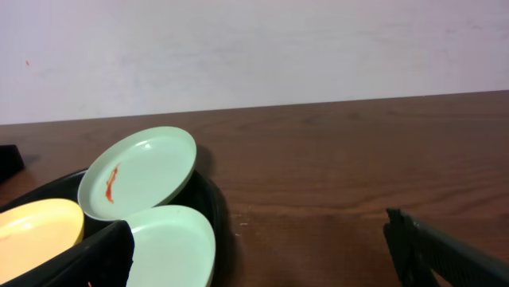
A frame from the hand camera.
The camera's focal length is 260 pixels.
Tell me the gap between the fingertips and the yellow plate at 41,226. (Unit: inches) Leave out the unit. 15.6
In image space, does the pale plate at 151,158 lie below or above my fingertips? above
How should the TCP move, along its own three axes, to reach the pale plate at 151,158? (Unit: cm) 16.7 left, 12.8 down, 30.1 forward
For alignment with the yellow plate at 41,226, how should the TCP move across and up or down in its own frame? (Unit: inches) 11.5 left, 7.1 down
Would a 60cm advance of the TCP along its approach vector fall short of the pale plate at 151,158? no
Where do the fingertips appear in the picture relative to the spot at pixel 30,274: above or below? above
